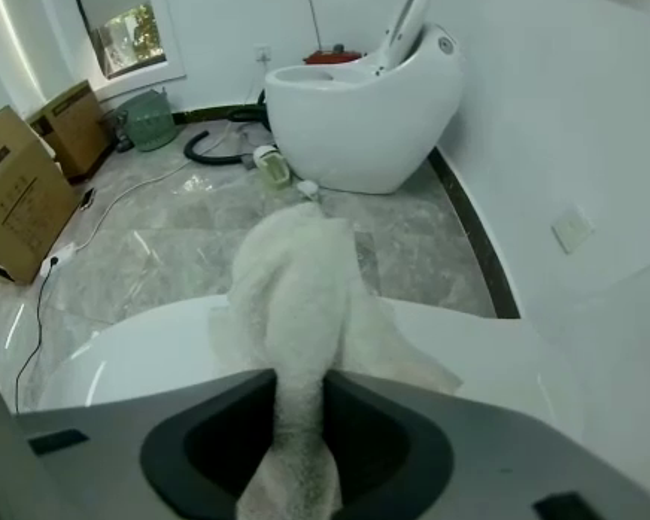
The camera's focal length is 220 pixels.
the spot at x=424, y=289 camera distance: 71 centimetres
the spot at x=325, y=79 / the spot at x=199, y=280 distance: 97 centimetres
the spot at x=325, y=79 distance from lens: 82 centimetres
the spot at x=373, y=260 camera range: 76 centimetres
the spot at x=199, y=280/the spot at x=190, y=224 farther from lens: the spot at x=190, y=224
